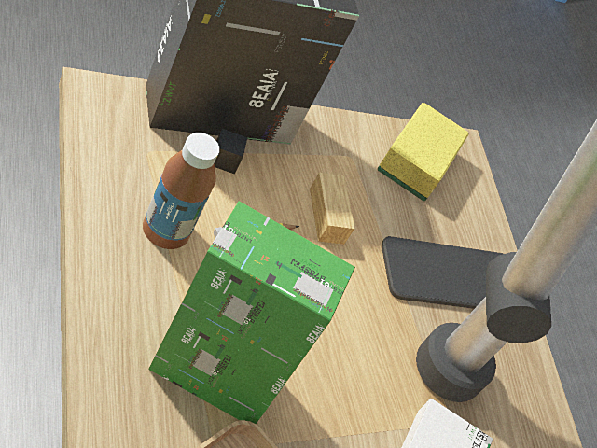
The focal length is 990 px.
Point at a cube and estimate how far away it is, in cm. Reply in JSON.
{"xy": [229, 150], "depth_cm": 100.9}
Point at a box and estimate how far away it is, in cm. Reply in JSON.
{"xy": [251, 315], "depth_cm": 75.8}
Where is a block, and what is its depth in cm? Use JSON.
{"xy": [331, 208], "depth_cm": 101.2}
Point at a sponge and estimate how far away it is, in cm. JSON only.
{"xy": [423, 151], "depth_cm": 109.7}
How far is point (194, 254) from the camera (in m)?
0.951
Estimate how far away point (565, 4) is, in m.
2.970
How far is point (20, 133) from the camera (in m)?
1.941
